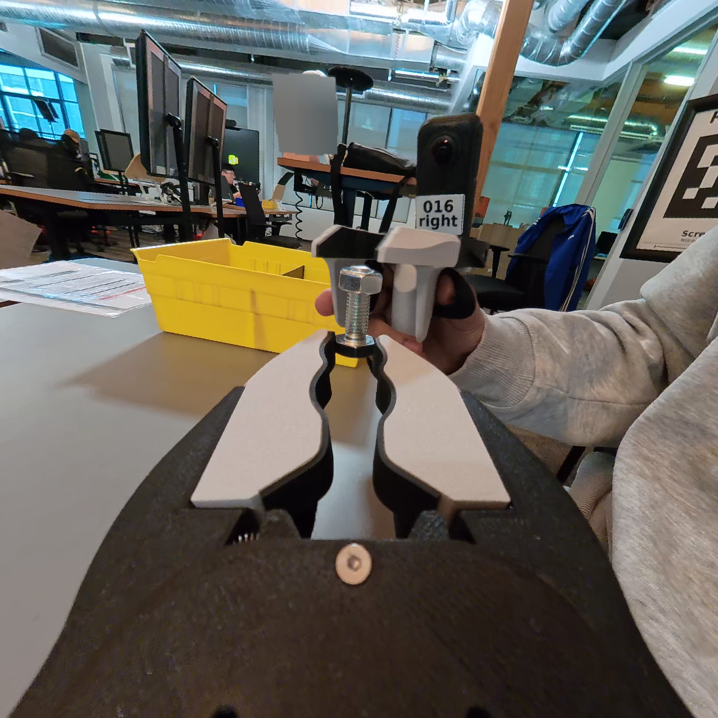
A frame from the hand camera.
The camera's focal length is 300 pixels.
**Estimate, in the real 3D scene, the distance from the spot at pixel x=515, y=358 to the silver hex bolt at pixel x=358, y=303.**
Close to 20.2 centimeters.

**depth of the grey table at pixel x=77, y=408**
Its depth is about 25.3 centimeters.

**How far is the silver hex bolt at pixel x=358, y=303 from me, looking through this camera?**
12.3 centimeters from the camera.

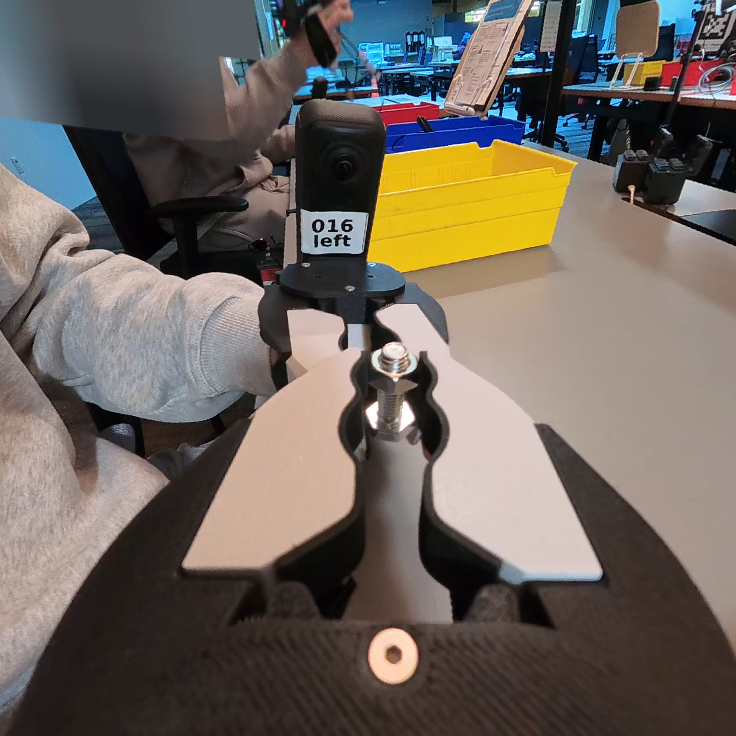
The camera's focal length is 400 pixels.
**Estimate, in the real 3D scene, the distance from the spot at pixel x=563, y=655 to the blue bin at pixel x=456, y=131.**
Close to 102.1 centimeters.

**depth of the blue bin at pixel x=456, y=131**
Its depth is about 88.7 centimeters.

**How far is the nut at pixel x=393, y=363 from me, looking through this camera?**
13.2 centimeters from the camera.

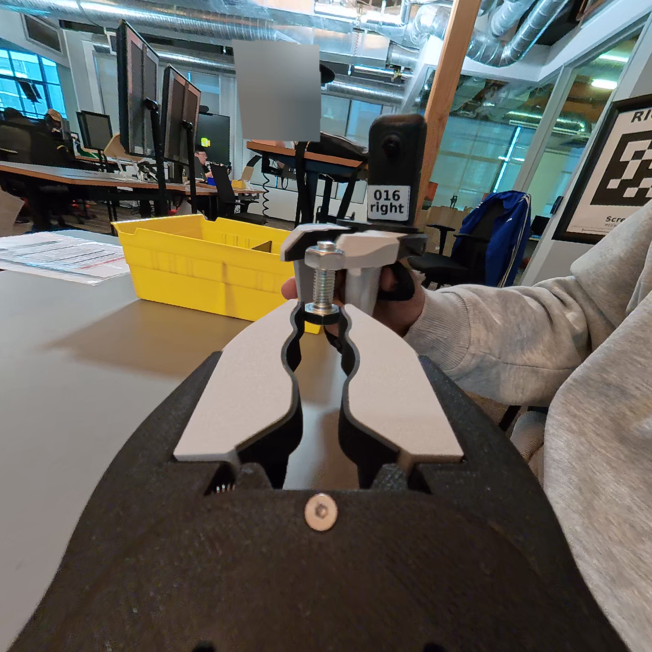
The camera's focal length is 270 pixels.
**Estimate, in the real 3D scene, the distance from the bolt at pixel x=323, y=282 to the grey table at pixel x=88, y=352.**
Close to 28.2 centimeters.

**depth of the grey table at pixel x=88, y=352**
Its depth is about 27.2 centimeters.

**How far is the bolt at pixel x=323, y=282 from me, looking through this camera?**
12.3 centimeters from the camera.

